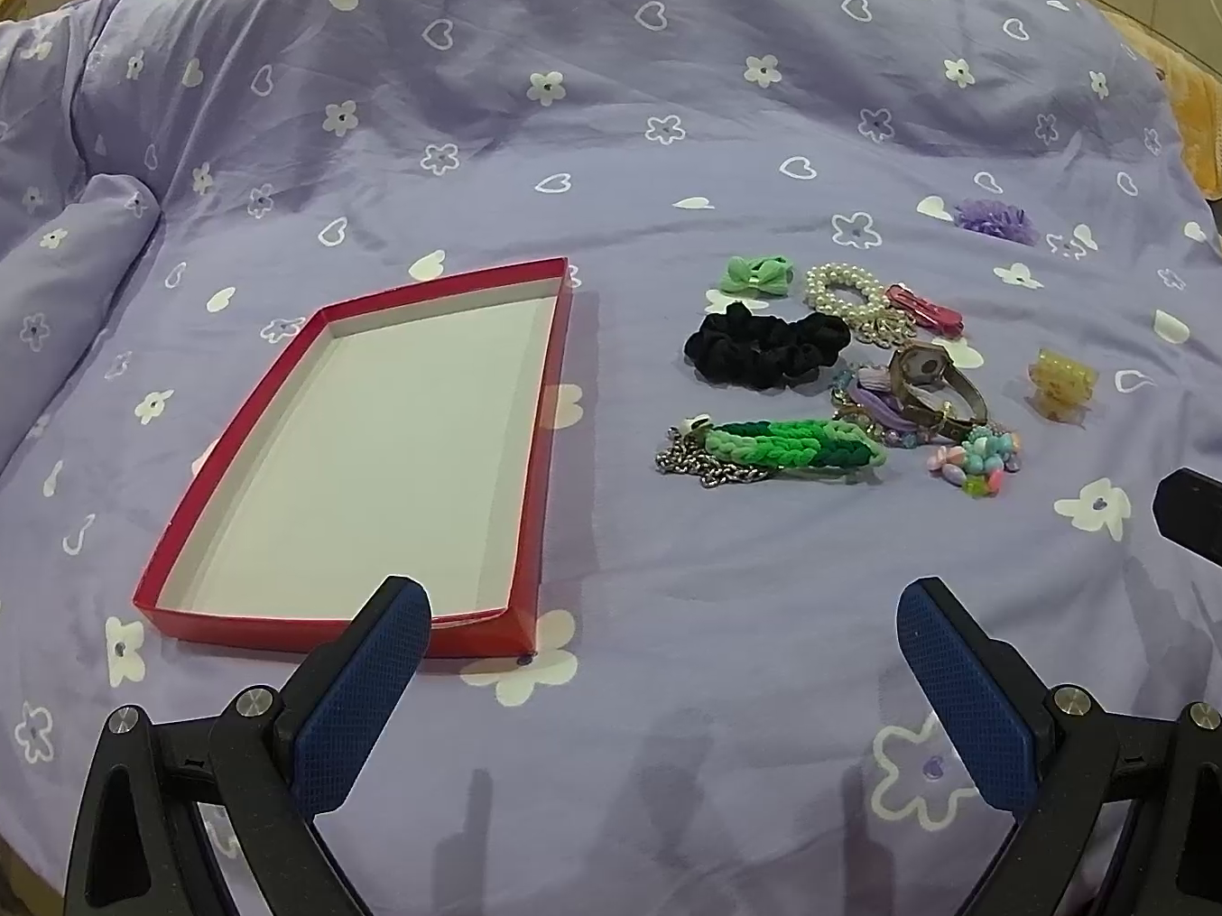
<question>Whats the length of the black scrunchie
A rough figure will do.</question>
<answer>about 82mm</answer>
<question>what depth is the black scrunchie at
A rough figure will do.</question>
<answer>about 297mm</answer>
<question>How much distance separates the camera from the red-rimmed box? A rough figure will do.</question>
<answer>about 286mm</answer>
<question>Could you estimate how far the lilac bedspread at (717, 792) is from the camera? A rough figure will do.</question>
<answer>about 136mm</answer>
